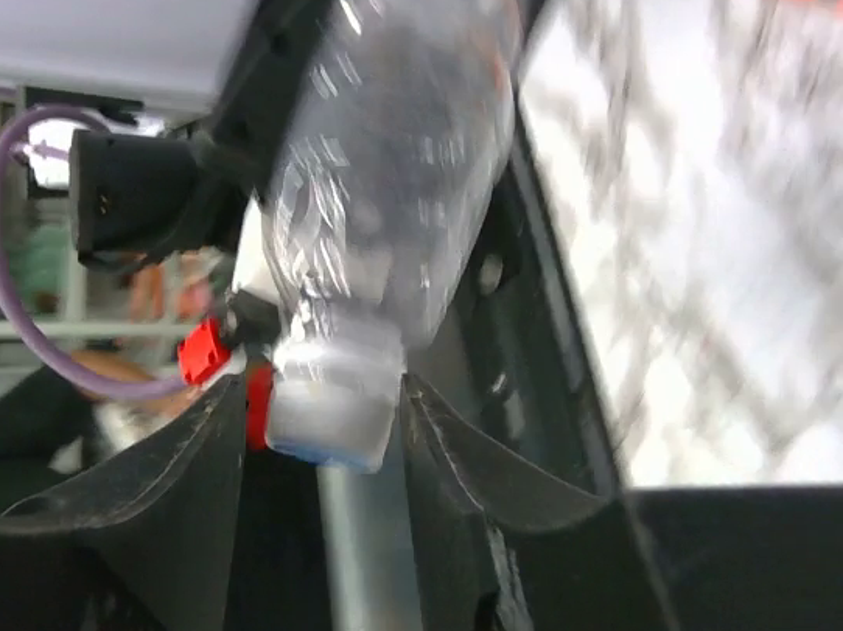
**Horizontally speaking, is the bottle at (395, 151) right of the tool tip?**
Yes

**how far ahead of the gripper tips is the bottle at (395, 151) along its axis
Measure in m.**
Roughly 0.051 m

